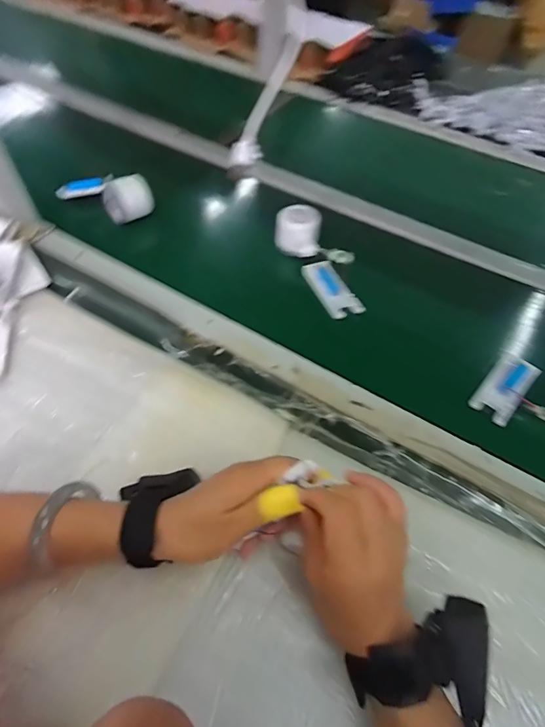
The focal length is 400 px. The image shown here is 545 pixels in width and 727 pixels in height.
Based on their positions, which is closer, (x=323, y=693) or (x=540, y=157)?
(x=323, y=693)

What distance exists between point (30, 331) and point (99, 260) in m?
0.155

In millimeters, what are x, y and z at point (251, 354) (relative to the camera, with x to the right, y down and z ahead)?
(-26, -12, 494)

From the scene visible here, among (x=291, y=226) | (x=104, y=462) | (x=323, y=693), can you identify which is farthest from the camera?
(x=291, y=226)

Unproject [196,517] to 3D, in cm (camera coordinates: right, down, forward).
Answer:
(-5.5, 11.0, 28.8)

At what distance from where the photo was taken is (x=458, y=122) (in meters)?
0.839

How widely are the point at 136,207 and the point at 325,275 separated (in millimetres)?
309

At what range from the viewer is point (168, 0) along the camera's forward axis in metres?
1.046

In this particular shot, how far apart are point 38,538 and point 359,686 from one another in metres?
0.252

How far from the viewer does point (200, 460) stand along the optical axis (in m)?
0.404

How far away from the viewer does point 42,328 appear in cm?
48.7

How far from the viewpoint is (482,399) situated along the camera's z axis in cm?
46.5

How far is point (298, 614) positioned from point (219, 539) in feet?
0.414

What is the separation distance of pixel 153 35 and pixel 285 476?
1.303 m

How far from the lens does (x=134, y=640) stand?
12.85 inches

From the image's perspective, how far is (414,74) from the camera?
3.196ft

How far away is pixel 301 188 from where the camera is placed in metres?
0.743

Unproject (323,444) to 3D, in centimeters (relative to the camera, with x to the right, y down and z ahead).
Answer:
(5.4, 8.7, 43.1)

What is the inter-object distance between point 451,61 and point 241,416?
1121mm

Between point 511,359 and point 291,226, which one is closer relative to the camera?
point 511,359

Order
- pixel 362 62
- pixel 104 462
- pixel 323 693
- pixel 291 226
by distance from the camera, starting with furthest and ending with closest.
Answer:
pixel 362 62 → pixel 291 226 → pixel 104 462 → pixel 323 693

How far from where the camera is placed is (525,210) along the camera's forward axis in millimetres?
760

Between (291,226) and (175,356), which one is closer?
(175,356)
